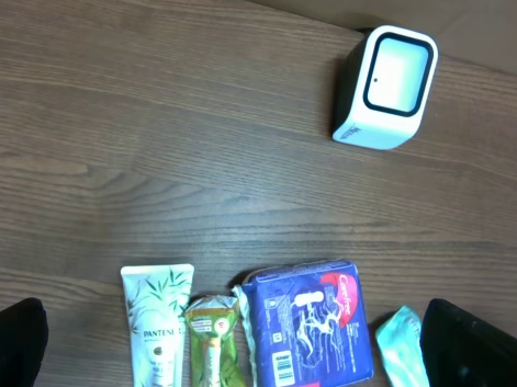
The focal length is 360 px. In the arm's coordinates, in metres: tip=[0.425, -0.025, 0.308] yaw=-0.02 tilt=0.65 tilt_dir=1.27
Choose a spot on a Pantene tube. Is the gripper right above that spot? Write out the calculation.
Pantene tube: pixel (156, 284)
Where the gripper would land: (168, 266)
Offset right in the image ≈ -0.013 m
Offset up in the image ≈ -0.018 m
Image right, in the arm's axes = (cos(yaw), sin(yaw)) = (cos(-0.02), sin(-0.02)) = (1.000, -0.020)
Image up, in the arm's axes = (-sin(yaw), cos(yaw)) = (0.020, 1.000)
Move = offset right × image right + offset up × image up = -0.013 × (1.000, -0.020) + (-0.018) × (0.020, 1.000) = (-0.013, -0.018) m
New position = tip + move = (0.425, -0.025) + (-0.013, -0.018) = (0.412, -0.043) m
Distance to move = √((-0.013)² + (-0.018)²) = 0.022 m
Lined up (within 0.02 m)? 0.022 ≥ 0.02, so no
